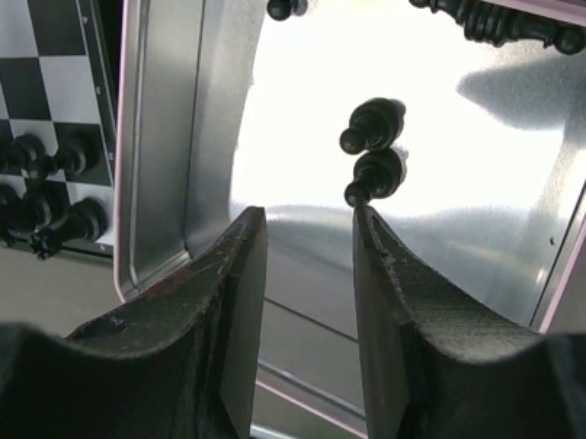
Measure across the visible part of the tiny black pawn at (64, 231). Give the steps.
True size ≈ 4.0 cm
Edge pixels: (33, 248), (104, 212)
Apparent size = √((104 − 33)² + (248 − 212)²) = 80 px
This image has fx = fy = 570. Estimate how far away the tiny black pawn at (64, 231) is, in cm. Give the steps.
Distance from the camera = focal length × true size ÷ apparent size = 570 × 4.0 ÷ 80 = 28.5 cm
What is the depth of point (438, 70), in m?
0.229
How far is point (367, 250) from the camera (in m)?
0.112
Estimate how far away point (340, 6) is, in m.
0.239
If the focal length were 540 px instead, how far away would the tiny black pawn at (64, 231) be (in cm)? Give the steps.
Distance from the camera = focal length × true size ÷ apparent size = 540 × 4.0 ÷ 80 = 27.0 cm
